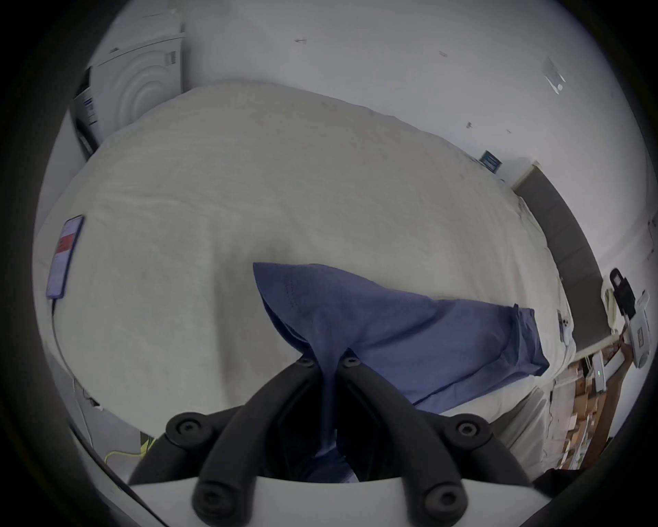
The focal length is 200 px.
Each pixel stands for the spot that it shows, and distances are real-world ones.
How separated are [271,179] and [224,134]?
20.1 centimetres

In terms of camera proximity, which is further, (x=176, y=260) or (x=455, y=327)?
(x=455, y=327)

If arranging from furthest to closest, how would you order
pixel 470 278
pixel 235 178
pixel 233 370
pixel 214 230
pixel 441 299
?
pixel 470 278
pixel 235 178
pixel 441 299
pixel 214 230
pixel 233 370

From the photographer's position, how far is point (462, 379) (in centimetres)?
21.3

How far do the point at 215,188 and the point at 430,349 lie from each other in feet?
1.275

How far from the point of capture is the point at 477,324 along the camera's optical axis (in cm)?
24.5

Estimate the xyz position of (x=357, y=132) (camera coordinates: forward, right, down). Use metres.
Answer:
(0.491, 0.083, -0.389)

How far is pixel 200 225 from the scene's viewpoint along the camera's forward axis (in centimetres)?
22.6

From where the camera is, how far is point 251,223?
249mm

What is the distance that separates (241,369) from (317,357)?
124 millimetres

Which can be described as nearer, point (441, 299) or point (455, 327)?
point (455, 327)

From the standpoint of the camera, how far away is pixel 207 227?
0.748 feet

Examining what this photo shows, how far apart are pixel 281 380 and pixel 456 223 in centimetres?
48.1

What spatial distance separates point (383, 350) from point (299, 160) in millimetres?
348

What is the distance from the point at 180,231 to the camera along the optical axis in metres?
0.214

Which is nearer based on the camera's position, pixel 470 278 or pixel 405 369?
pixel 405 369

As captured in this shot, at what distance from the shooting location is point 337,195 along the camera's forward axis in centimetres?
31.8

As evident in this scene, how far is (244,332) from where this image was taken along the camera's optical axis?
0.614ft

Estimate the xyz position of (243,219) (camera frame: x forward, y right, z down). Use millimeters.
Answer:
(249, -118, -61)

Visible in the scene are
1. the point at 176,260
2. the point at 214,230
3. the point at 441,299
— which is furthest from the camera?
the point at 441,299

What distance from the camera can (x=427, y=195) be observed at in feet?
1.350

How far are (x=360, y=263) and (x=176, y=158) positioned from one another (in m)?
0.400

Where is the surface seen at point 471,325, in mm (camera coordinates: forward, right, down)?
(241, 222, 97)
